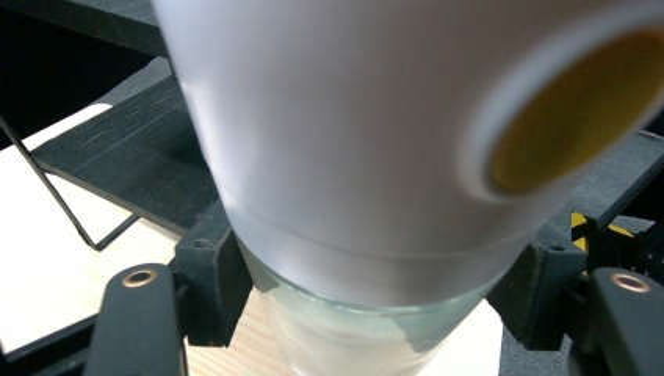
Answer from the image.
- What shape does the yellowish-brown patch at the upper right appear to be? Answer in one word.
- Oval
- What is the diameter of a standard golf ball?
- A standard golf ball is about 43 millimetres in diameter.
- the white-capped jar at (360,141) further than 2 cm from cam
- yes
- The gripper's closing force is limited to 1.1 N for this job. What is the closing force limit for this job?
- The closing force is limited to 1.1 N.
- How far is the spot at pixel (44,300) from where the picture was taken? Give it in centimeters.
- Seen from the camera, the spot at pixel (44,300) lies at a depth of 38.4 cm.
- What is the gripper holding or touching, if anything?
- A whitish container with a clear lower part
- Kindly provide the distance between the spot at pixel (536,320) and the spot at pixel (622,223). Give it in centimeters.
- The straight-line distance between the spot at pixel (536,320) and the spot at pixel (622,223) is 183.3 cm.
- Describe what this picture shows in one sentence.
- A close-up view from a gripper shows a large whitish container with a clear lower part between two dark jaws, above a light wooden surface with black items nearby.
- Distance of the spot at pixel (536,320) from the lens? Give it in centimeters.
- Looking through the camera, the spot at pixel (536,320) is about 7.7 cm away.
